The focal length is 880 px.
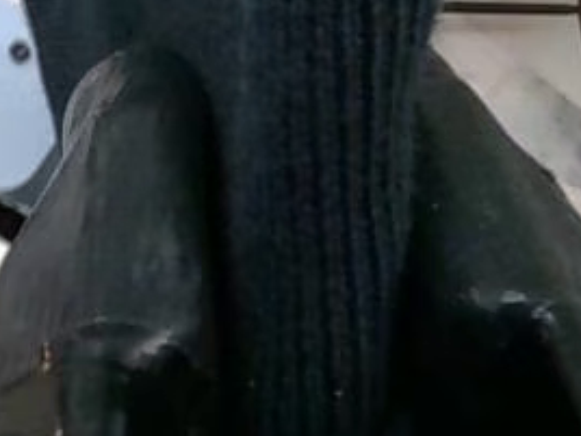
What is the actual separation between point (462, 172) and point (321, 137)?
15mm

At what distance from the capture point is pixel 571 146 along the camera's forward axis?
130.1cm

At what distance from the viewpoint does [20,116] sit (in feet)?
0.79

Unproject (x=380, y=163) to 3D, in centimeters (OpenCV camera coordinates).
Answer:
(0.6, -0.4, 6.1)

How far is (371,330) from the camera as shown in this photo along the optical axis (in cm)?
6.4

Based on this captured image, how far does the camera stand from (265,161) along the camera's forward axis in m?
0.06

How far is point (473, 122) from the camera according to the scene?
0.07 m

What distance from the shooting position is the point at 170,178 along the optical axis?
6.5 centimetres

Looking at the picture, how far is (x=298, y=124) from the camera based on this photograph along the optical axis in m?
0.06

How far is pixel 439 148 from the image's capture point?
7.1 cm

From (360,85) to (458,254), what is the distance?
0.01 m

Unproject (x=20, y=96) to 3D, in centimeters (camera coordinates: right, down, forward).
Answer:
(-7.7, -3.5, 24.1)

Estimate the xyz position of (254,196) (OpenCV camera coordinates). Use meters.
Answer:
(-0.003, -0.002, 0.061)

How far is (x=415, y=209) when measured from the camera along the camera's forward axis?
2.64 inches
